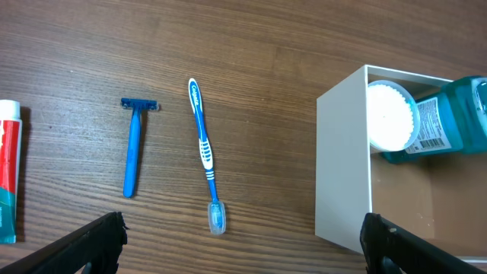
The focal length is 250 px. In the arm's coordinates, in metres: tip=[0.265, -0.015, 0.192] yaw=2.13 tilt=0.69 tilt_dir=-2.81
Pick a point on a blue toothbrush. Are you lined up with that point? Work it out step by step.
Blue toothbrush: pixel (217, 218)
Going straight down, the gripper lands at: (210, 202)
Error right in the picture ≈ 0.007 m
Error up in the picture ≈ -0.016 m
Picture right, in the arm's axes = (cos(yaw), sin(yaw)) = (cos(2.13), sin(2.13)) = (-0.531, 0.848)
Picture up, in the arm's axes = (-sin(yaw), cos(yaw)) = (-0.848, -0.531)
Move = error right · picture right + error up · picture up = 0.007 · (-0.531, 0.848) + (-0.016) · (-0.848, -0.531) = (0.010, 0.014) m
New position = tip + move = (0.265, -0.015) + (0.010, 0.014) = (0.275, -0.001) m
Distance to move = √(0.010² + 0.014²) = 0.017 m
Lined up (within 0.02 m)? 0.017 < 0.02, so yes
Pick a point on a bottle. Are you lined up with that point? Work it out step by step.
Bottle: pixel (452, 109)
Going straight down, the gripper lands at: (210, 202)
Error right in the picture ≈ 0.235 m
Error up in the picture ≈ 0.096 m
Picture right, in the arm's axes = (cos(yaw), sin(yaw)) = (cos(2.13), sin(2.13)) = (-0.531, 0.848)
Picture up, in the arm's axes = (-sin(yaw), cos(yaw)) = (-0.848, -0.531)
Move = error right · picture right + error up · picture up = 0.235 · (-0.531, 0.848) + 0.096 · (-0.848, -0.531) = (-0.206, 0.148) m
New position = tip + move = (0.265, -0.015) + (-0.206, 0.148) = (0.059, 0.133) m
Distance to move = √((-0.206)² + 0.148²) = 0.254 m
Lined up (within 0.02 m)? 0.254 ≥ 0.02, so no
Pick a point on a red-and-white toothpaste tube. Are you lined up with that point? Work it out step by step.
Red-and-white toothpaste tube: pixel (11, 122)
Going straight down, the gripper lands at: (210, 202)
Error right in the picture ≈ -0.208 m
Error up in the picture ≈ 0.078 m
Picture right, in the arm's axes = (cos(yaw), sin(yaw)) = (cos(2.13), sin(2.13)) = (-0.531, 0.848)
Picture up, in the arm's axes = (-sin(yaw), cos(yaw)) = (-0.848, -0.531)
Move = error right · picture right + error up · picture up = -0.208 · (-0.531, 0.848) + 0.078 · (-0.848, -0.531) = (0.044, -0.218) m
New position = tip + move = (0.265, -0.015) + (0.044, -0.218) = (0.309, -0.233) m
Distance to move = √(0.044² + (-0.218)²) = 0.222 m
Lined up (within 0.02 m)? 0.222 ≥ 0.02, so no
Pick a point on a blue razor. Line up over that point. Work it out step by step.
Blue razor: pixel (139, 105)
Going straight down, the gripper lands at: (210, 202)
Error right in the picture ≈ -0.087 m
Error up in the picture ≈ 0.108 m
Picture right, in the arm's axes = (cos(yaw), sin(yaw)) = (cos(2.13), sin(2.13)) = (-0.531, 0.848)
Picture up, in the arm's axes = (-sin(yaw), cos(yaw)) = (-0.848, -0.531)
Move = error right · picture right + error up · picture up = -0.087 · (-0.531, 0.848) + 0.108 · (-0.848, -0.531) = (-0.045, -0.131) m
New position = tip + move = (0.265, -0.015) + (-0.045, -0.131) = (0.220, -0.146) m
Distance to move = √((-0.045)² + (-0.131)²) = 0.139 m
Already lined up (within 0.02 m)? 0.139 ≥ 0.02, so no
